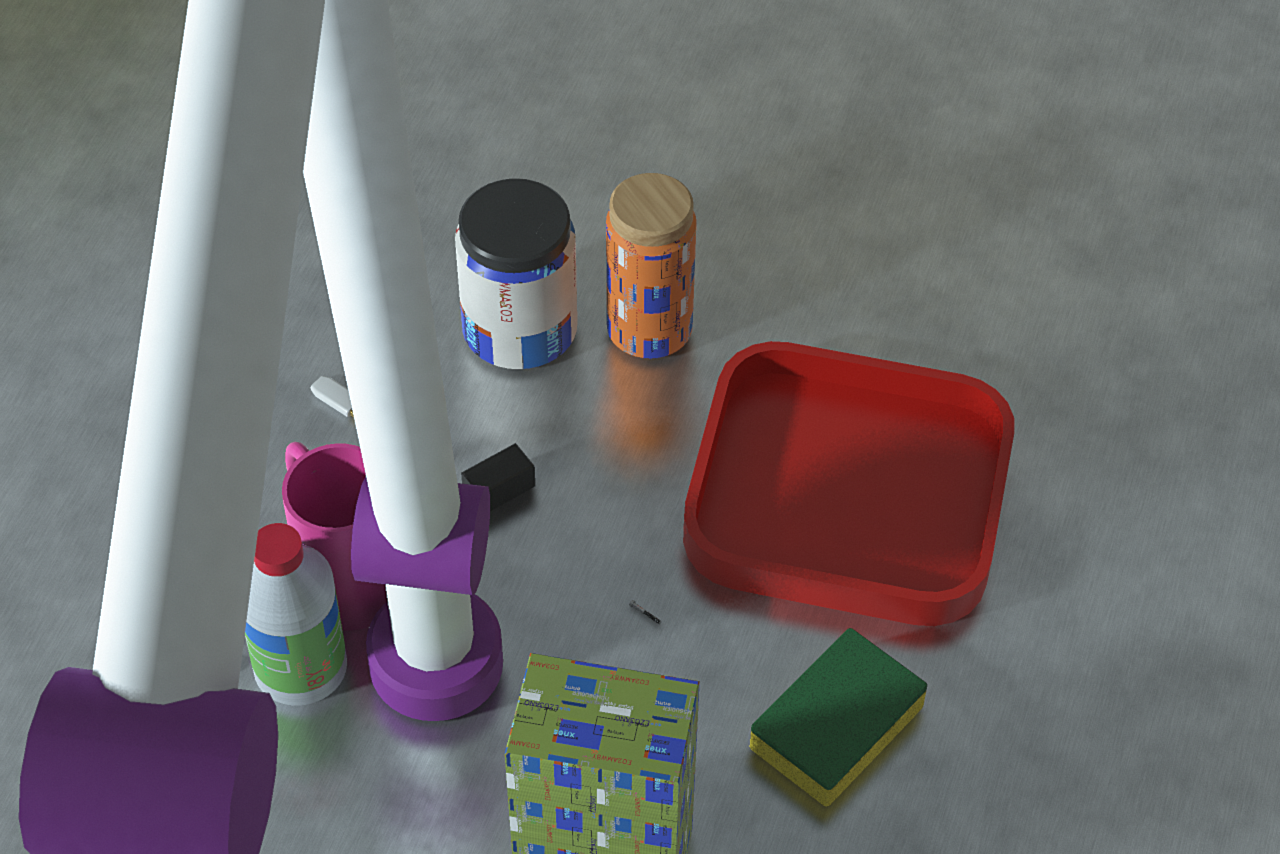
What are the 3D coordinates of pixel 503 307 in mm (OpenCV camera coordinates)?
(-92, -81, 1680)

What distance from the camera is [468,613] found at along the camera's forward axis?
5.037 ft

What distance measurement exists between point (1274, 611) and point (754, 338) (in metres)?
0.403

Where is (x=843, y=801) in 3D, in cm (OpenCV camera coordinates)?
(12.6, 23.2, 154.0)

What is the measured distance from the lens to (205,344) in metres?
0.861

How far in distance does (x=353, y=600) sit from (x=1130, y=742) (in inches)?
19.65

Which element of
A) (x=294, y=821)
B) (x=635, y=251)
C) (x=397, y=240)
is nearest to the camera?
(x=397, y=240)

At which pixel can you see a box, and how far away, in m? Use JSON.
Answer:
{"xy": [601, 760], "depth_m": 1.355}

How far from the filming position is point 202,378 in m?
0.857

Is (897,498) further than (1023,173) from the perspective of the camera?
No

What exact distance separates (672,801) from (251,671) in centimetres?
35.5

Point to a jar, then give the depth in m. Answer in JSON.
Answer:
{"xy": [517, 273], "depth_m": 1.658}

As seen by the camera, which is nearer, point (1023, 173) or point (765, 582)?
point (765, 582)

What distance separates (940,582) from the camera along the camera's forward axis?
5.358 feet

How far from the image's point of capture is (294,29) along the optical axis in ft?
2.960

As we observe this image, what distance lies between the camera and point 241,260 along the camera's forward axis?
2.861 feet

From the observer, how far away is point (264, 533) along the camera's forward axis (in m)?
1.488

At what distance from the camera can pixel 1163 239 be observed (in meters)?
1.816

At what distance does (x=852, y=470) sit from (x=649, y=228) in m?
0.216
